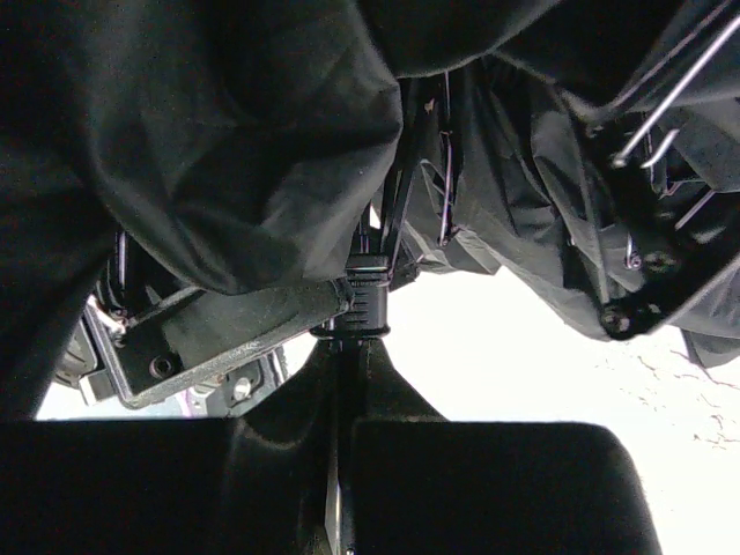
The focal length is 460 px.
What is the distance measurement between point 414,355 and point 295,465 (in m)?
0.437

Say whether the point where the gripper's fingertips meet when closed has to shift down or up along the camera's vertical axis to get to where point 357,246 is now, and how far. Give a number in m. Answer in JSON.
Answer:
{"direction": "up", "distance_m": 0.028}

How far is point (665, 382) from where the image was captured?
0.336 meters

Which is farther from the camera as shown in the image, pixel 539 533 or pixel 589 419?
pixel 589 419

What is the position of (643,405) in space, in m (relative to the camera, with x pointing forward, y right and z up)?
(0.339, 0.204, -0.095)

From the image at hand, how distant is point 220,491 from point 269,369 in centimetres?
57.9

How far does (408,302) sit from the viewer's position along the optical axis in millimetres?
504

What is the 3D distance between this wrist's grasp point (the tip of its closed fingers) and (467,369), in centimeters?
30.7

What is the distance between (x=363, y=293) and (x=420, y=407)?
42 mm

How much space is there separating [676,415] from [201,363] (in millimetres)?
338

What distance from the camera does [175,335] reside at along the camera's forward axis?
0.140 metres

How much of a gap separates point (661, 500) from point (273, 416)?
34.4 cm

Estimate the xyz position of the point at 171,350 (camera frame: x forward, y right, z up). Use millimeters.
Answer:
(141, -63, -22)

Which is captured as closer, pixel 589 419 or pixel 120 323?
pixel 120 323

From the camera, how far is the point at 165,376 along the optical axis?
0.141m

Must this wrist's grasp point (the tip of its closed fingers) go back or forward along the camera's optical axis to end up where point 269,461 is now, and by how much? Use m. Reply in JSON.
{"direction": "back", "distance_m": 0.106}

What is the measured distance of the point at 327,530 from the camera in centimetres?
7.2

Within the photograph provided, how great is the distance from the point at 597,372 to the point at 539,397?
0.051m

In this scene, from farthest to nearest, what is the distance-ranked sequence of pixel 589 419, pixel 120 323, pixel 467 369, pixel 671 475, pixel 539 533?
pixel 467 369, pixel 589 419, pixel 671 475, pixel 120 323, pixel 539 533

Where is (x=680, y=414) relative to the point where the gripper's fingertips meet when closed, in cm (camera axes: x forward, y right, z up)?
(17.5, 22.8, -7.7)

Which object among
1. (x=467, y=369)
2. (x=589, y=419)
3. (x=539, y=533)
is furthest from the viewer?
(x=467, y=369)

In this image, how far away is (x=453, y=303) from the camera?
470mm

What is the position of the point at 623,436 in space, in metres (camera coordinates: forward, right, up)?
(0.339, 0.189, -0.118)

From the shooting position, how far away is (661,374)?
0.339 metres

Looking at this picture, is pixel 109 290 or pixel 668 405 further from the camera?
pixel 668 405

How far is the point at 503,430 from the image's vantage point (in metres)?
0.034

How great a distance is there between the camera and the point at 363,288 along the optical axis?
0.119 meters
